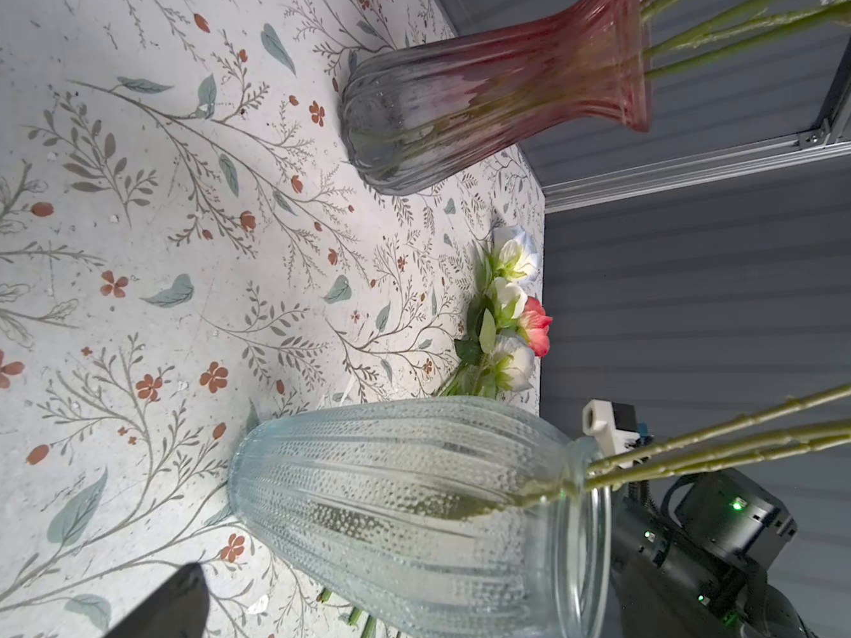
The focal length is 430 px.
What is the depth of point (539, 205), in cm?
81.5
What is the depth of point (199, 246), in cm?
24.3
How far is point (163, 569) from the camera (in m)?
0.221
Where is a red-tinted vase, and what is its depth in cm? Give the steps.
Position in the image: (440, 103)
Endpoints: (342, 122), (642, 41)
Size in the image = √((642 − 342)² + (122 − 41)²) = 311 px
Physical size ≈ 20.9 cm
Distance from the camera = focal length × physical size ÷ size in the image = 430 × 20.9 ÷ 311 = 28.9 cm
